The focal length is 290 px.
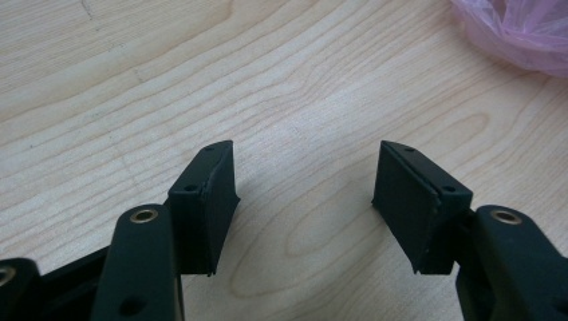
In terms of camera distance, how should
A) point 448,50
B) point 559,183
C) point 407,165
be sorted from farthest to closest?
point 448,50, point 559,183, point 407,165

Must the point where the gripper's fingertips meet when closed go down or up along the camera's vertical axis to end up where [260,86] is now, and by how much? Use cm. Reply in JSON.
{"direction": "up", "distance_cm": 3.6}

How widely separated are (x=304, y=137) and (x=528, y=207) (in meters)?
0.087

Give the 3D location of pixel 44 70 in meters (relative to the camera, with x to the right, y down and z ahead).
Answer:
(-0.114, -0.043, 0.138)

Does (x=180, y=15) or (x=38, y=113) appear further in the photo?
(x=180, y=15)

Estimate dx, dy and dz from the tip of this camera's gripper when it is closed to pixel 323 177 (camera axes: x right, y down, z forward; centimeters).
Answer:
(0.5, 0.4, 0.0)

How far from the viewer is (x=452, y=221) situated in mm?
68

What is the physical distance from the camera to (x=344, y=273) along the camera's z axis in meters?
0.096

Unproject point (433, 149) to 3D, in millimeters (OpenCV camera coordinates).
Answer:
(61, -5, 118)

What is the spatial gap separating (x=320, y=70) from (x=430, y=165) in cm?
7.8

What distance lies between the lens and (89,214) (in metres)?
0.105

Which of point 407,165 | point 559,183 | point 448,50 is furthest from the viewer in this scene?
point 448,50

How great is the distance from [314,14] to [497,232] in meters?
0.138

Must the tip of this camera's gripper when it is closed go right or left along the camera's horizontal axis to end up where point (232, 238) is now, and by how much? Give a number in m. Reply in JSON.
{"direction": "left", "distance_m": 0.028}

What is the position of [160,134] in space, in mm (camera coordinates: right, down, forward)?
(-52, -11, 121)

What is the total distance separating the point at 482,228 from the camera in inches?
2.43

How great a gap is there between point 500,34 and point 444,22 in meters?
0.036

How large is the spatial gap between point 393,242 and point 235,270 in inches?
2.16

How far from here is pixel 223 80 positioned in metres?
0.135

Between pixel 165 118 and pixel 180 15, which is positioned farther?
pixel 180 15

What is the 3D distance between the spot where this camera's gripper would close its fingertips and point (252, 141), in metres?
0.026

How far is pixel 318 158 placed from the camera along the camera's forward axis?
11.6cm

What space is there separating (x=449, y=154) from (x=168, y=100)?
122 mm

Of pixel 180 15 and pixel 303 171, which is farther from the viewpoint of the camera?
pixel 180 15

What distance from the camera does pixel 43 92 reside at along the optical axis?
0.131m

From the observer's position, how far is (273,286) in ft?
0.308

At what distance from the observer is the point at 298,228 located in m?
0.103
